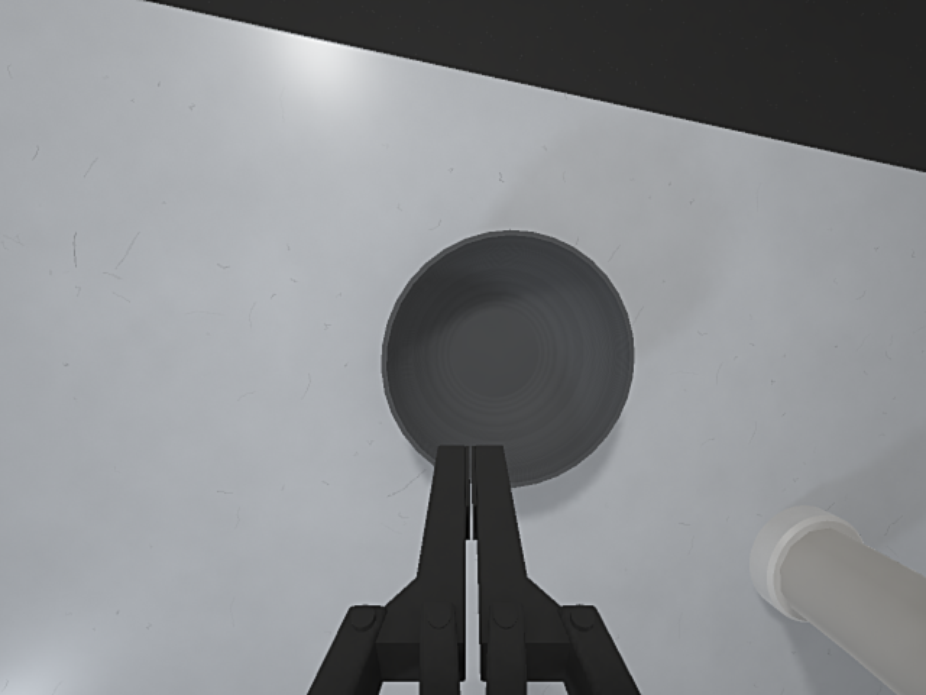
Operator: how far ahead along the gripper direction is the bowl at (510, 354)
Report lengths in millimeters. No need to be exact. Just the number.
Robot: 161
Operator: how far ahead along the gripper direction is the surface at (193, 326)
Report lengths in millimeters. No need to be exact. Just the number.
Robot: 144
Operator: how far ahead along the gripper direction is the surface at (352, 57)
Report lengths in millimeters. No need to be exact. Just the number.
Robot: 219
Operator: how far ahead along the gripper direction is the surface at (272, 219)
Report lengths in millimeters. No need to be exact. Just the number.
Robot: 175
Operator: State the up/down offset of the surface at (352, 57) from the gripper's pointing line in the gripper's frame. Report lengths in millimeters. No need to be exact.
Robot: 143 up
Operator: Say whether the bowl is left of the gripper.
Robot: Nope
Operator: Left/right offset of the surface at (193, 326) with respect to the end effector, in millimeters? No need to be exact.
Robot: 180 to the left
